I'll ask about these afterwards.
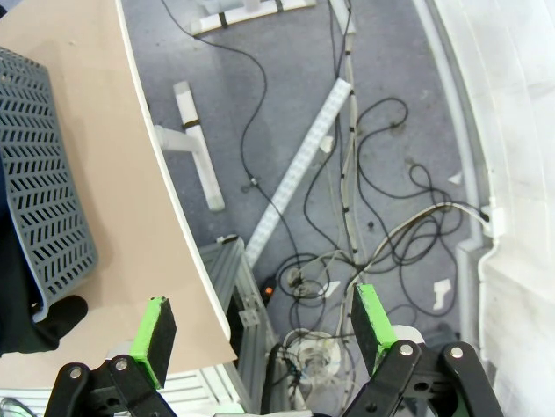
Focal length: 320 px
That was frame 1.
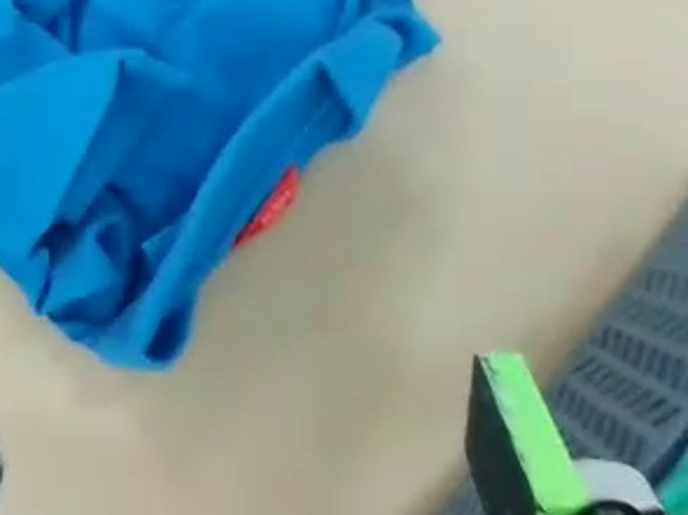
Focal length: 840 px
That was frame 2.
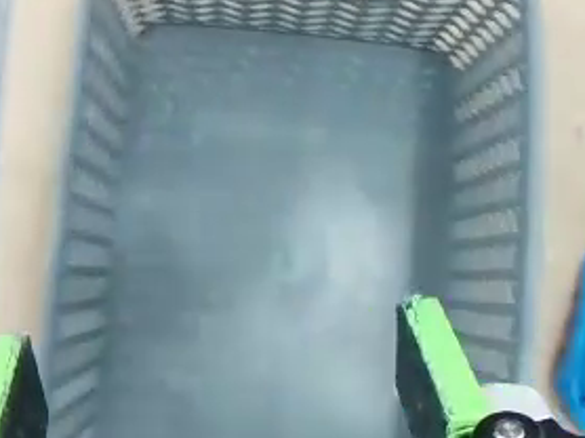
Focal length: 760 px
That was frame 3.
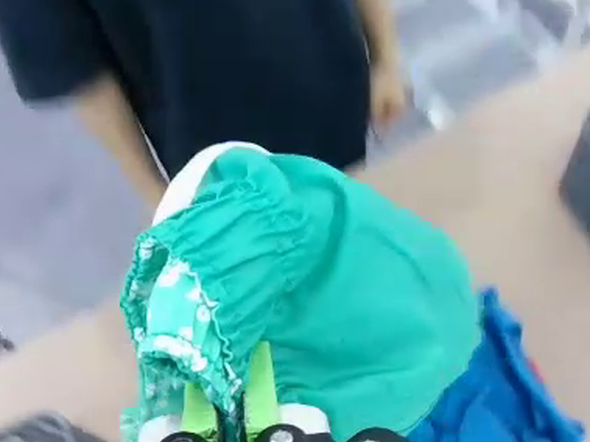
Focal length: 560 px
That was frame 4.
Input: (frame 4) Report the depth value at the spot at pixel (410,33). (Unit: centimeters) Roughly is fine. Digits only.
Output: 188
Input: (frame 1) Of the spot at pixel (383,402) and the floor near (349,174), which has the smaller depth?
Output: spot at pixel (383,402)
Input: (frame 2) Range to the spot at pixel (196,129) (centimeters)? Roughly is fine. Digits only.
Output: 35
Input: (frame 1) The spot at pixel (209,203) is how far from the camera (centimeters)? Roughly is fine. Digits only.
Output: 123
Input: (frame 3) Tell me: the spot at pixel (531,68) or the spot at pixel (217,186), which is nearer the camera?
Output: spot at pixel (531,68)
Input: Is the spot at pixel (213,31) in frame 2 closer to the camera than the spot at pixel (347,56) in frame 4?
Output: yes
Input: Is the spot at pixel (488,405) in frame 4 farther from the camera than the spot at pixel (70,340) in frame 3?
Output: yes
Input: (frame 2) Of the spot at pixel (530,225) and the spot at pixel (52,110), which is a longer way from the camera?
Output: spot at pixel (530,225)
